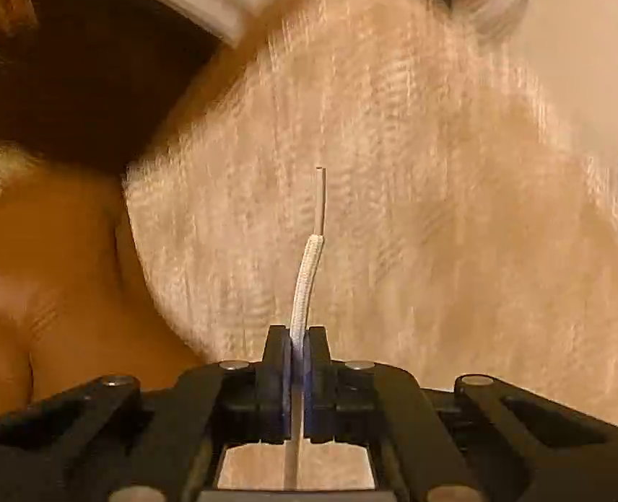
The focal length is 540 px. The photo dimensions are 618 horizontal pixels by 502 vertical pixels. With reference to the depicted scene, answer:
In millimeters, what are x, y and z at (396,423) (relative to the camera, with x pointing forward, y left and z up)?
(82, -14, -27)

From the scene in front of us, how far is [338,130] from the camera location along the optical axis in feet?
2.103

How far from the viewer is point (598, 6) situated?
1117 millimetres

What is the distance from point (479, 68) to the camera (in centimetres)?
65.5

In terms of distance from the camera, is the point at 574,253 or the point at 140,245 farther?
the point at 140,245

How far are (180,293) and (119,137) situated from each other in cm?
133.3

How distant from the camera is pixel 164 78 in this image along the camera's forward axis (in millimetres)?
1926

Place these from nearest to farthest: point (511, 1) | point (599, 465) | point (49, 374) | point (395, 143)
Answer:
point (599, 465)
point (395, 143)
point (49, 374)
point (511, 1)

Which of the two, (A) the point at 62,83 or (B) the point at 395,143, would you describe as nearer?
(B) the point at 395,143

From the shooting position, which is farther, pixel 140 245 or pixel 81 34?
pixel 81 34

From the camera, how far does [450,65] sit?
0.658 metres

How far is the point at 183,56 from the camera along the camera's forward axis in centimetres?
190.4

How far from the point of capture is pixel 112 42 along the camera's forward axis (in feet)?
6.014

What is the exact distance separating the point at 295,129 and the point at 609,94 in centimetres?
70.9

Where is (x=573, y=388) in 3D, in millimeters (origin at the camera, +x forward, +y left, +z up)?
(375, -205, -107)

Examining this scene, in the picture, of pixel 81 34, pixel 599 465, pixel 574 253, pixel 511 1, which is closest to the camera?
pixel 599 465

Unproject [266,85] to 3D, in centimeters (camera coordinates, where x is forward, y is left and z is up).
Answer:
(67.6, 5.4, 21.4)

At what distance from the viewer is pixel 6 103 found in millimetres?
1885

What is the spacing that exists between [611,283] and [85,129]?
6.571 feet

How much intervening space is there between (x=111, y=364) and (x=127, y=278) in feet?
0.716

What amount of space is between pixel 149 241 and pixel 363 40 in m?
0.502

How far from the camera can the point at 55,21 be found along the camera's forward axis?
1.757 metres

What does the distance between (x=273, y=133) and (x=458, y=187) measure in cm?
24.5
